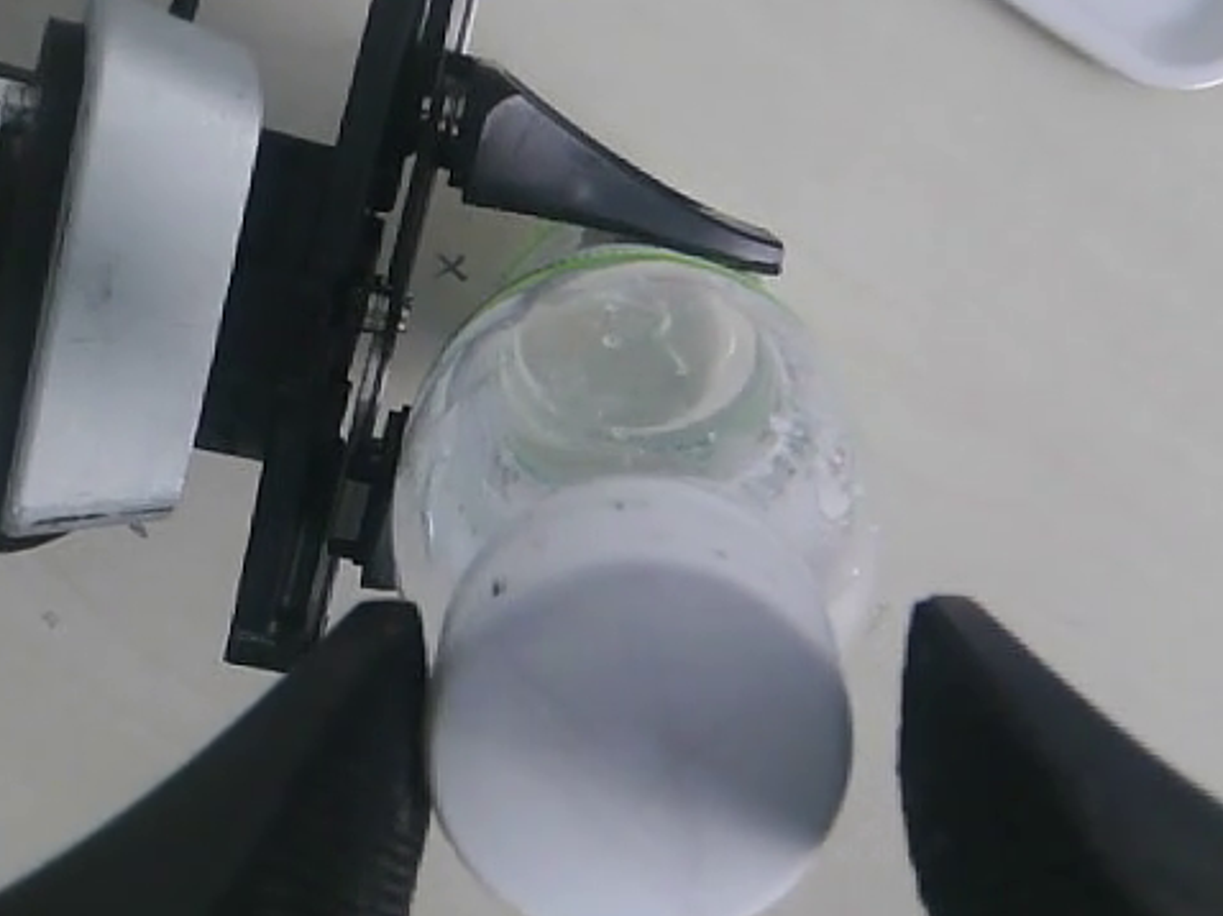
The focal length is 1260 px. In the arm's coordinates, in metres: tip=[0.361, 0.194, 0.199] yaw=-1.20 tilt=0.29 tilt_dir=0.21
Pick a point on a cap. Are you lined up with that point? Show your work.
Cap: pixel (640, 750)
Spot straight below the gripper: (672, 696)
Error right in the image: about -0.005 m
Error up in the image: about 0.002 m
Image right, in the arm's axes = (cos(yaw), sin(yaw)) = (cos(-1.20), sin(-1.20)) = (0.362, -0.932)
Image up, in the arm's axes = (-sin(yaw), cos(yaw)) = (0.932, 0.362)
Move = error right * image right + error up * image up = -0.005 * (0.362, -0.932) + 0.002 * (0.932, 0.362) = (0.000, 0.005) m
Target = tip + move = (0.361, 0.194) + (0.000, 0.005) = (0.361, 0.199) m
Length of the move = sqrt(0.000^2 + 0.005^2) = 0.005 m
Lined up (within 0.02 m)? 0.005 < 0.02, so yes
